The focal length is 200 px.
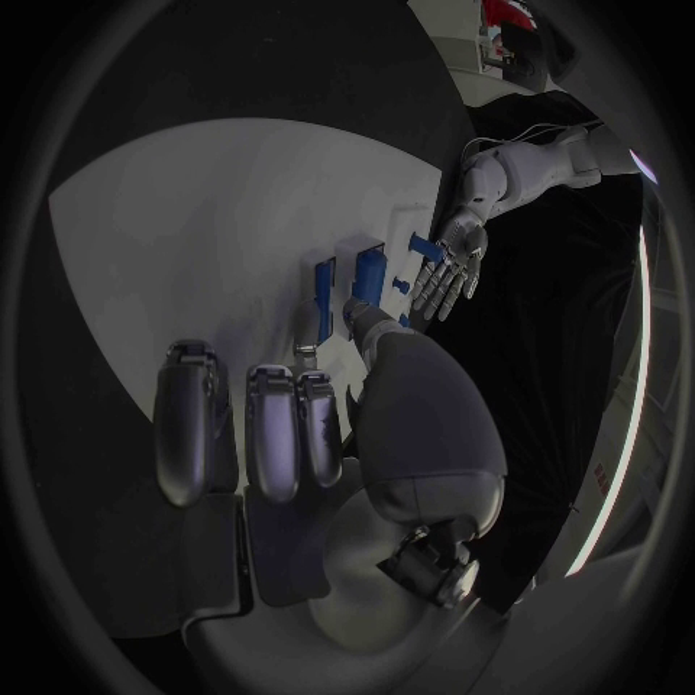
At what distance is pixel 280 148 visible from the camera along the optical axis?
76 mm

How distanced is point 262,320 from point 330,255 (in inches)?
2.47

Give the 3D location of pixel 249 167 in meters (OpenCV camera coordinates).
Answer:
(-0.043, -0.067, 0.070)

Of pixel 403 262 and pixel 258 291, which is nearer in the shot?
pixel 258 291

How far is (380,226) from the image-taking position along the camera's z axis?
17.3 centimetres

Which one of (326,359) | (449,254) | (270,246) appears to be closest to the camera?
(270,246)

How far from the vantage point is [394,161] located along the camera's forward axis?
0.489 feet

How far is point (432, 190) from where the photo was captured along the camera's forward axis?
241mm

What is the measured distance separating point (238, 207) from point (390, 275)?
0.611ft

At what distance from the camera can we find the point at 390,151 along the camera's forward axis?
5.49 inches

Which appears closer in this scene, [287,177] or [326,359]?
[287,177]

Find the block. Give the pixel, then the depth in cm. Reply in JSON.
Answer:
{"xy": [365, 274], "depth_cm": 13.9}

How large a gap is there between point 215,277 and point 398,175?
7.18 inches

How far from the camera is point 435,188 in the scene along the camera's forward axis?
247 millimetres

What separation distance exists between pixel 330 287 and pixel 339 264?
0.047 feet

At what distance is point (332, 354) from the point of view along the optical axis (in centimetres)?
20.2

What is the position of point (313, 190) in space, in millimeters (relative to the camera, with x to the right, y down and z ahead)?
(-17, -76, 103)

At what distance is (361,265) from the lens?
137mm
